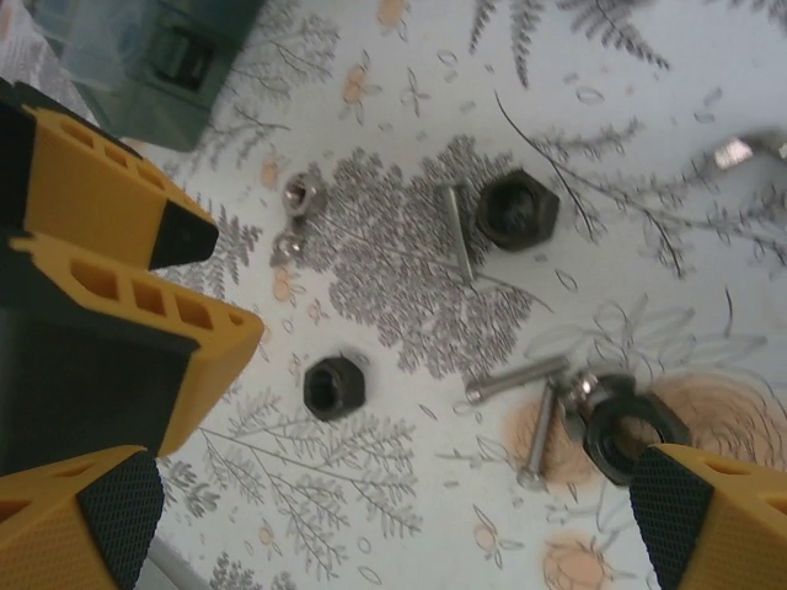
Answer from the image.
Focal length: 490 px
How far must the end effector move forward until its tips are level with the silver screw at x=480, y=392? (Unit: millimetres) ~63 millimetres
how far r the fingers from the black hex nut at x=335, y=390
(Unit: millimetres) ~116 millimetres
Which way is the silver screw at x=480, y=392 from the fingertips, left or right, and how far? (Unit: millimetres) right: 28 millimetres
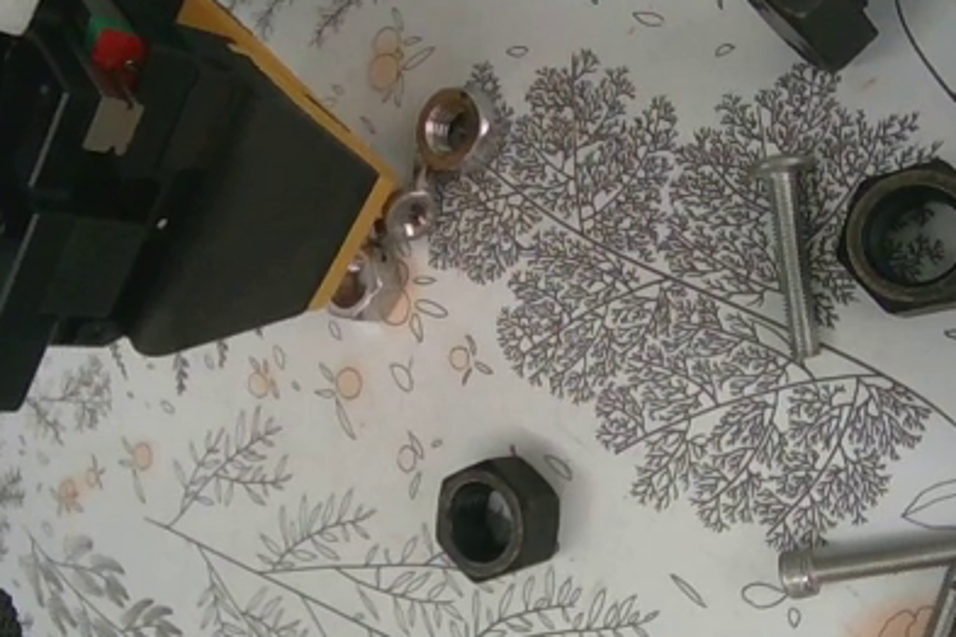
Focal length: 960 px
How far must the end effector move forward until its tips are level with the dark hex nut at x=504, y=536? (Unit: millimetres) ~96 millimetres
how far r the fingers from the slim silver screw at x=782, y=171
(Unit: millimetres) ~110 millimetres
Which way is the dark hex nut at x=504, y=536 from the fingertips, left or right, and how far? (Unit: millimetres) right: 3 millimetres
